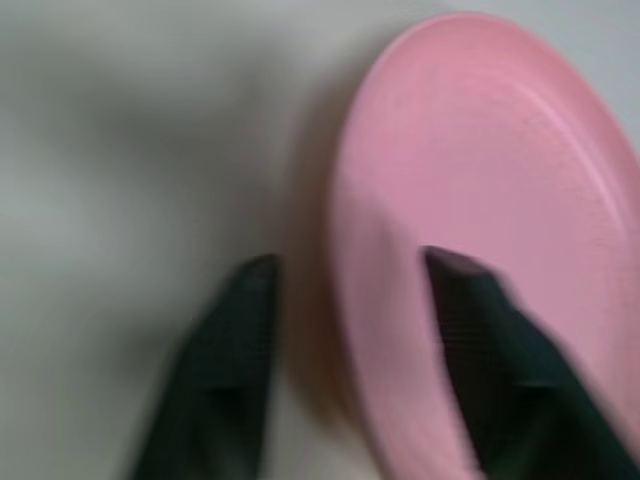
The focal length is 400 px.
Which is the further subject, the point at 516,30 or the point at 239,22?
the point at 516,30

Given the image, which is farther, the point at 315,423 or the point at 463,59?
the point at 463,59

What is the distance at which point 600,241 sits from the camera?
0.650 feet

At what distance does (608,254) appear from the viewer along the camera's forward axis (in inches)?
7.83

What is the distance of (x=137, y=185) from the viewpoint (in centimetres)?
9.5

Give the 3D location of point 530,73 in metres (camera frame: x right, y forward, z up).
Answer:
(0.098, 0.179, 0.076)

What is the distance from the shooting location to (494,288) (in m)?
0.077

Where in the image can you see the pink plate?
(499, 190)

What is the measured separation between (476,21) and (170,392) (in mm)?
172

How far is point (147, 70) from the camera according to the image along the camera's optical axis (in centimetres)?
10.2

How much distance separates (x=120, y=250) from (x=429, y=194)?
102 mm

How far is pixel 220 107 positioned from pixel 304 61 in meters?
0.036

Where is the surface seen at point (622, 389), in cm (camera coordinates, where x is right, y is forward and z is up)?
(13.9, 17.8, -6.8)

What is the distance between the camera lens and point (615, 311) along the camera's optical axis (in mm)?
193

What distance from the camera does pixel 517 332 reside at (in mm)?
69

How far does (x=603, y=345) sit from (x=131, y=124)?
21.4 cm

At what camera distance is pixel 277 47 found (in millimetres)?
124

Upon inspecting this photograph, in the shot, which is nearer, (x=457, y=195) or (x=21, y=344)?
(x=21, y=344)
